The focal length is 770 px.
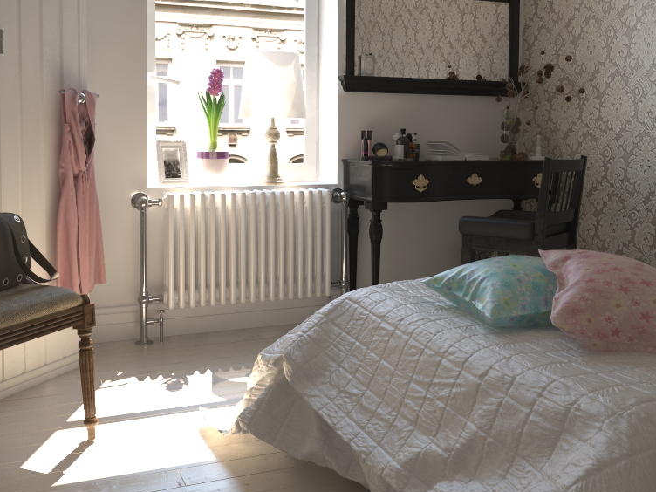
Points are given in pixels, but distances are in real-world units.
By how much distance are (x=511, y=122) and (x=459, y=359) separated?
2.55 meters

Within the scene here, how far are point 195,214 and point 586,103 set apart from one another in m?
2.00

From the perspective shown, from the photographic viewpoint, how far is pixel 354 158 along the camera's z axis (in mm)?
3921

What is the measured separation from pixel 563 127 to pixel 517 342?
8.39 feet

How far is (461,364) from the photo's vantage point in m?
1.65

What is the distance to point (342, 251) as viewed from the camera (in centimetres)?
385

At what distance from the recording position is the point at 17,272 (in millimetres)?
2327

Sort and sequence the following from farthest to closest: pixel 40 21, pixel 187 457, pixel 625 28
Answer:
1. pixel 625 28
2. pixel 40 21
3. pixel 187 457

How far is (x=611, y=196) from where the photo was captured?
3682 millimetres

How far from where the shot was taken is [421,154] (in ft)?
13.1

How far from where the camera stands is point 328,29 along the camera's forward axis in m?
3.90

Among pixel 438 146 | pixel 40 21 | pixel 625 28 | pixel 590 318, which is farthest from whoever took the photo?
pixel 438 146

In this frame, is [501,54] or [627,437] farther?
[501,54]

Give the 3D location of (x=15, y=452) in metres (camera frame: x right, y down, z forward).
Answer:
(-0.93, 0.61, 2.36)

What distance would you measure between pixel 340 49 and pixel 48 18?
4.83 feet

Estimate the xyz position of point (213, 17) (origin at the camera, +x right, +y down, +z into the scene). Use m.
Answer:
(-0.58, -1.15, 3.79)

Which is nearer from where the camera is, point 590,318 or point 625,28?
point 590,318

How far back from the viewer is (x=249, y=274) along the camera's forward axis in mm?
3657

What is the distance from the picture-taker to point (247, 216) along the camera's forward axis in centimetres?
365

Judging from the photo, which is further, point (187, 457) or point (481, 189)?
point (481, 189)

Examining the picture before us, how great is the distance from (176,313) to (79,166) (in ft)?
3.08

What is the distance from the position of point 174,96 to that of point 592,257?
2.56 metres

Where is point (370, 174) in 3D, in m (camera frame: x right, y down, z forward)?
(0.20, -0.34, 3.61)
